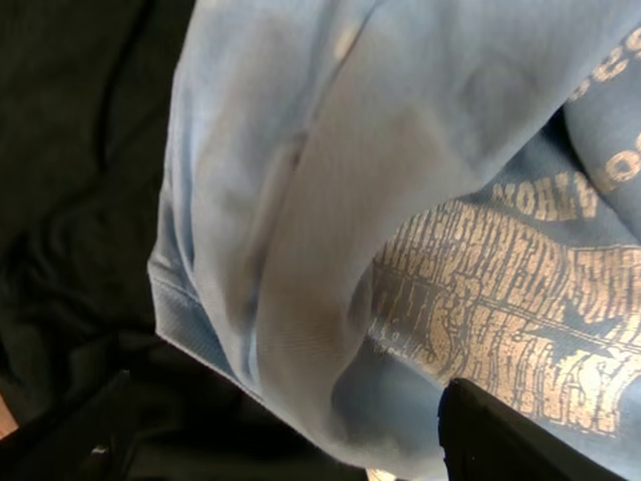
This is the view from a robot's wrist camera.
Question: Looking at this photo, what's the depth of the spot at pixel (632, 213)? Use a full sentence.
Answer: The distance between the lens and the spot at pixel (632, 213) is 10.7 centimeters.

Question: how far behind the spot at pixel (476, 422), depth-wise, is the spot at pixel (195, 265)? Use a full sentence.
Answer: Measured from the camera, the spot at pixel (195, 265) sits behind the spot at pixel (476, 422) by 4.2 centimeters.

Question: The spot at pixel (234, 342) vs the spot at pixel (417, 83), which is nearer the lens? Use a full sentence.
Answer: Between the spot at pixel (234, 342) and the spot at pixel (417, 83), the one closer to the camera is the spot at pixel (417, 83).

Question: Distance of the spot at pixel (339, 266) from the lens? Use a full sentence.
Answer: The spot at pixel (339, 266) lies at roughly 11.1 centimeters from the camera.

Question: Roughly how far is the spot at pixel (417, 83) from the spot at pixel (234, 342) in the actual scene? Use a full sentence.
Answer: The distance separating the spot at pixel (417, 83) and the spot at pixel (234, 342) is roughly 8.4 centimeters.

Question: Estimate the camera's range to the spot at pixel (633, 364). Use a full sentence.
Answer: From the viewpoint of this photo, the spot at pixel (633, 364) is 11.2 centimeters away.

